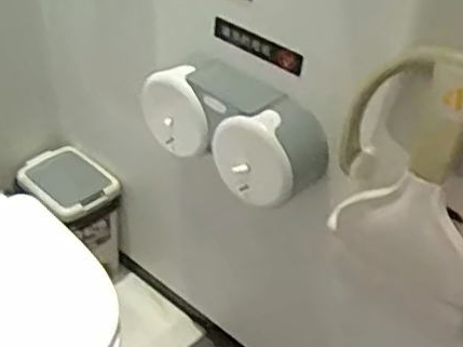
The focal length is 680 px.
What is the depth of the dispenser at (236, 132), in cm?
128.8
